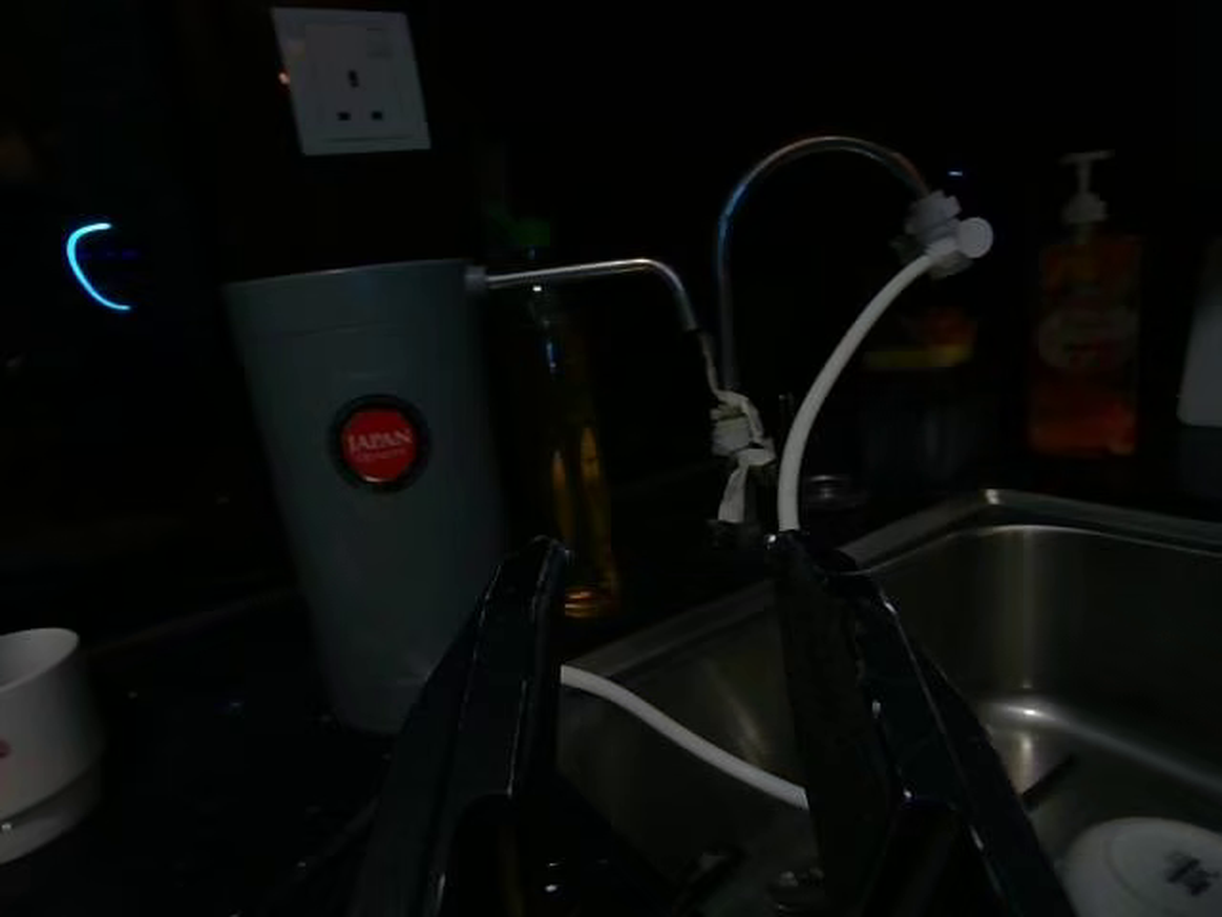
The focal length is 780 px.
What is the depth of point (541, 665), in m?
0.080
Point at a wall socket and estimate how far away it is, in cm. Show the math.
Position in the image: (350, 75)
Endpoints: (290, 87), (415, 69)
Apparent span = sqrt((415 - 290)^2 + (87 - 69)^2) = 126 px
Actual span: about 8.4 cm
Distance from the camera = focal length * actual span / apparent span = 780 * 8.4 / 126 = 52.0 cm
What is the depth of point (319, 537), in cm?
40.7
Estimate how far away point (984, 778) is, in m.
0.067
